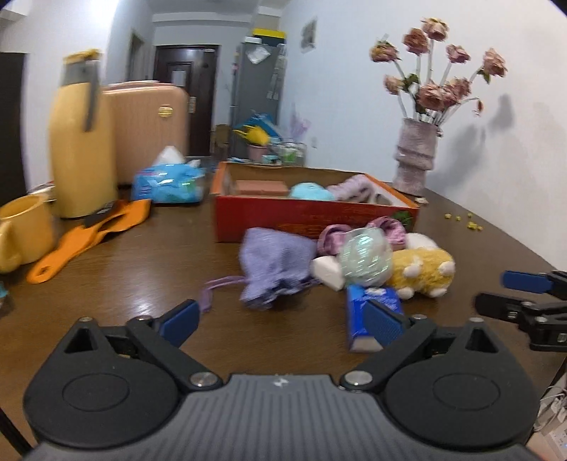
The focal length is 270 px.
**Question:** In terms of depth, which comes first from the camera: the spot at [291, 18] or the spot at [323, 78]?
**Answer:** The spot at [323, 78]

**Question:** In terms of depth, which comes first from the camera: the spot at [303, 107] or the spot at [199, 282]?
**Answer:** The spot at [199, 282]

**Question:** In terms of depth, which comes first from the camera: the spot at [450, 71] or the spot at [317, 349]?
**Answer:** The spot at [317, 349]

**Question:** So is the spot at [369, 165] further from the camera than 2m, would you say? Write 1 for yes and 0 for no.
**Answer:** 0

